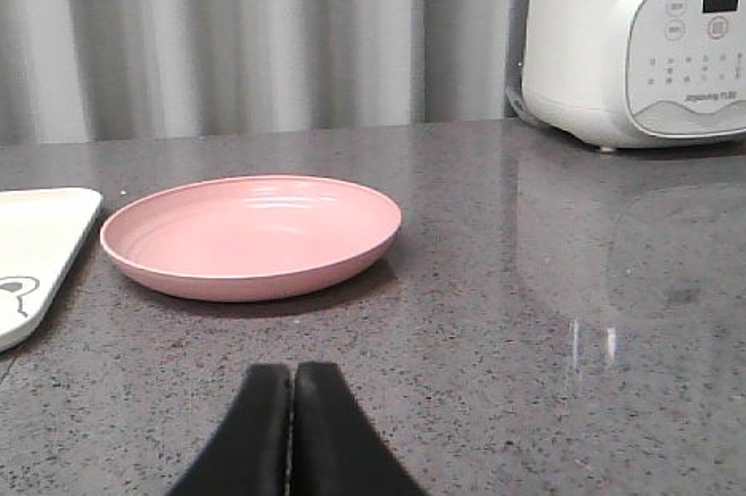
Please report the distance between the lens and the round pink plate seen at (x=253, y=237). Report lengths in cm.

54.2 centimetres.

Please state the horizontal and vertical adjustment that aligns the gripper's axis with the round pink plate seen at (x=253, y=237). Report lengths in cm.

2.3 centimetres to the left; 13.1 centimetres down.

